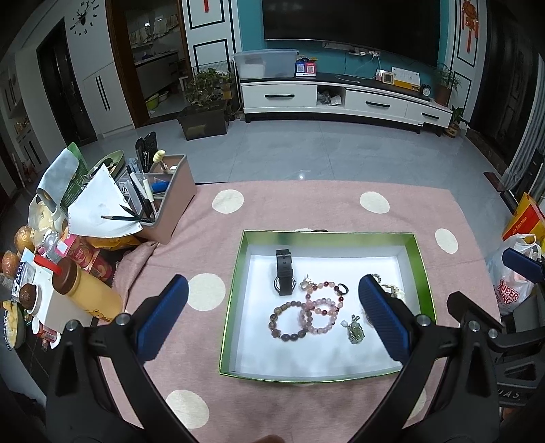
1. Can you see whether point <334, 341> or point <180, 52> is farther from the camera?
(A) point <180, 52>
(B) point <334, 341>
(A) point <180, 52>
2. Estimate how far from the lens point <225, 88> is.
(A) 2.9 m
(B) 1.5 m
(B) 1.5 m
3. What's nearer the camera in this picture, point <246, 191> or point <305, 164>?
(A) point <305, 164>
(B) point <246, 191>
(B) point <246, 191>
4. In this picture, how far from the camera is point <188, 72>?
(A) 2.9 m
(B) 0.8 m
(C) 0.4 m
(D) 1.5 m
(D) 1.5 m
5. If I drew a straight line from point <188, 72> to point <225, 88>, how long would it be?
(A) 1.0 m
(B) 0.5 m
(B) 0.5 m
